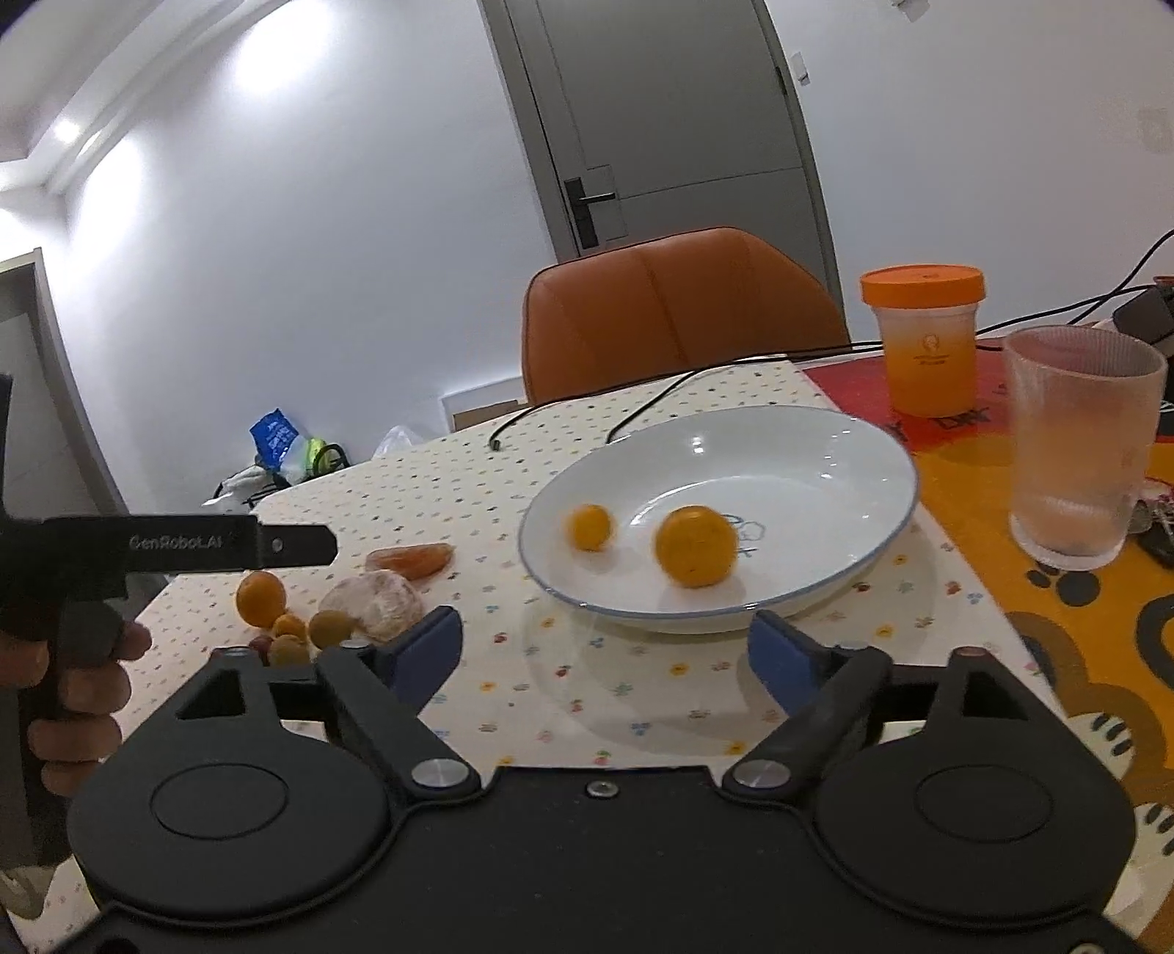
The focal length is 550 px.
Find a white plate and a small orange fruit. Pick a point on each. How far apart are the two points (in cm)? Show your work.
White plate: at (822, 448), depth: about 30.9 cm
Small orange fruit: at (591, 527), depth: about 29.9 cm
Difference in the image plane: about 14.5 cm
Depth difference = 30.9 - 29.9 = 1.0 cm
Straight-line distance = sqrt(difference in the image plane^2 + depth difference^2) = sqrt(14.5^2 + 1.0^2) = 14.5 cm
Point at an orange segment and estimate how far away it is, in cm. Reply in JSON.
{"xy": [412, 560], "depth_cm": 34.3}
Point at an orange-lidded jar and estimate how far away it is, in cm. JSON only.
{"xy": [927, 338], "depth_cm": 33.7}
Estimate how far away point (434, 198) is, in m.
1.574
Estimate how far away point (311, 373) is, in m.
1.839
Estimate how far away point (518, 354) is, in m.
1.802
